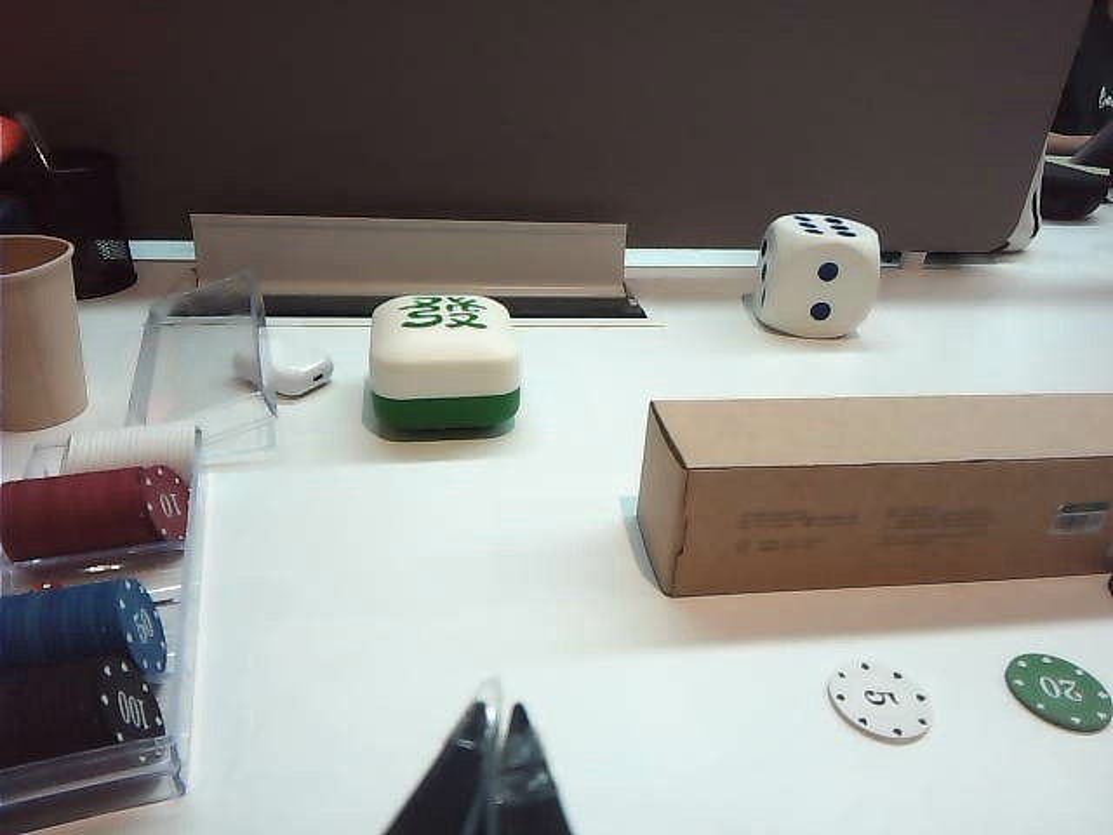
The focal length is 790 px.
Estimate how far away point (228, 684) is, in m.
0.298
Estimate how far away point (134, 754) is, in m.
0.242
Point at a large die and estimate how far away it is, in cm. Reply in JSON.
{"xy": [821, 260], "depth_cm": 60.8}
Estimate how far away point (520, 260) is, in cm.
70.3
